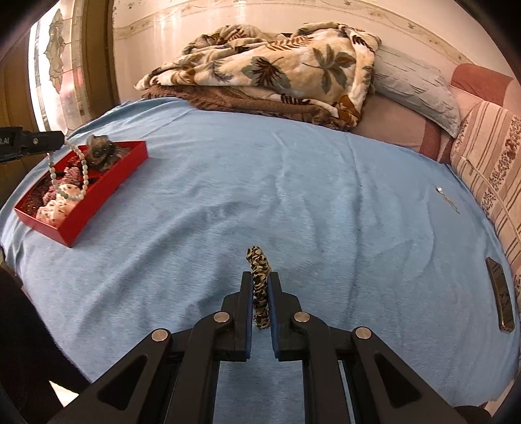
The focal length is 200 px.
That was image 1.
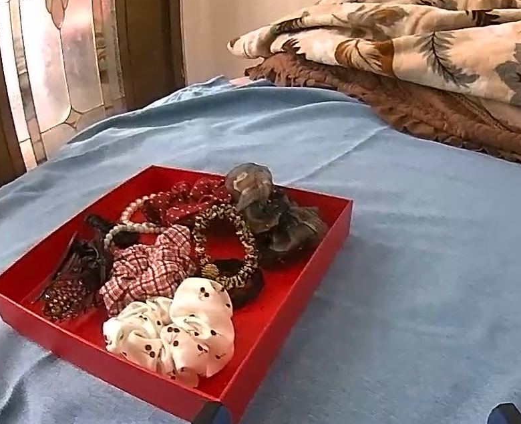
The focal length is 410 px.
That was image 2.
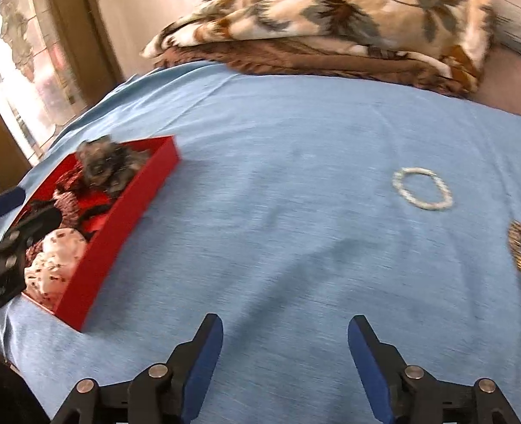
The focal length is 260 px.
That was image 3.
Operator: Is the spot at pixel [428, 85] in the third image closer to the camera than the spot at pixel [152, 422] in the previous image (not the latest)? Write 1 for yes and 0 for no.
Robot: 0
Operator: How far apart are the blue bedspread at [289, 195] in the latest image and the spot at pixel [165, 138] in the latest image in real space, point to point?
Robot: about 0.175 meters
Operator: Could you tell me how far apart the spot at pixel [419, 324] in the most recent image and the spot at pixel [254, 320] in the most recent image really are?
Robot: about 0.109 meters
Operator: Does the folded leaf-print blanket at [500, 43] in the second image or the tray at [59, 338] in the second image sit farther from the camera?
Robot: the folded leaf-print blanket
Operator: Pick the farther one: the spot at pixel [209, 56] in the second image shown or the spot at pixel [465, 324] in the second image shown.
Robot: the spot at pixel [209, 56] in the second image shown
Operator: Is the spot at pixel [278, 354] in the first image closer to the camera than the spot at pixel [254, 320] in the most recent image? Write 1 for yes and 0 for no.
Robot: 1
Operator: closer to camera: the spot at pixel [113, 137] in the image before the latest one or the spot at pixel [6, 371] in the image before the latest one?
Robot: the spot at pixel [6, 371] in the image before the latest one
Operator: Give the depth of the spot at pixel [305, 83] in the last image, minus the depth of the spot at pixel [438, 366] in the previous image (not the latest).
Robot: 0.220 meters
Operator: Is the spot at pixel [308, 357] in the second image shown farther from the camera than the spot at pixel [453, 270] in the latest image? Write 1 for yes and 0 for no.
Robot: 1
